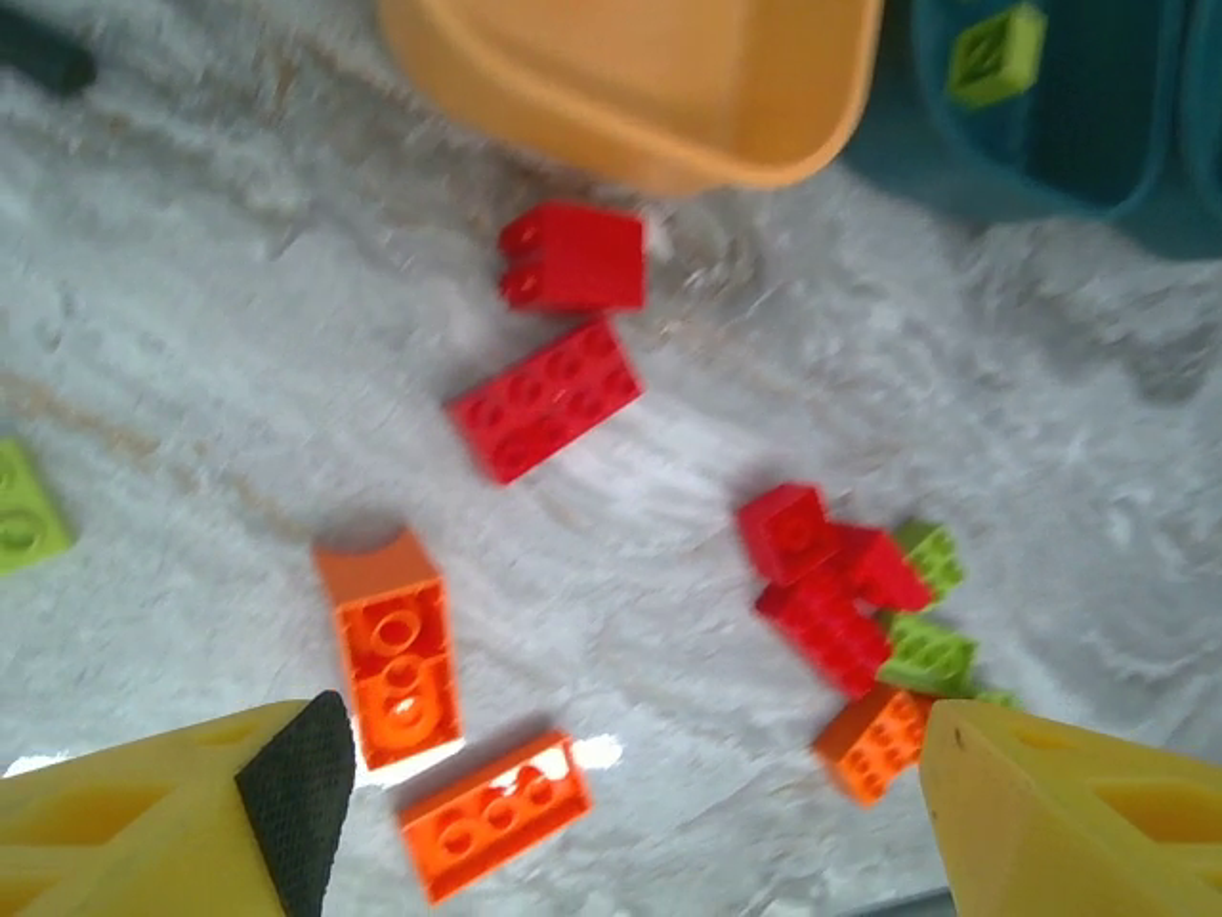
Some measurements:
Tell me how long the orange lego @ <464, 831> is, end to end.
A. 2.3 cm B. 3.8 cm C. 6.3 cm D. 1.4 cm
C.
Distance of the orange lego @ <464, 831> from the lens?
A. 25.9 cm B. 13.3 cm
A.
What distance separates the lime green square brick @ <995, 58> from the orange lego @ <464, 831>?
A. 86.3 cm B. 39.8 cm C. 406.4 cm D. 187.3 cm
B.
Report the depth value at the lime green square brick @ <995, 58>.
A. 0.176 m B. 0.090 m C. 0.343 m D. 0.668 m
C.
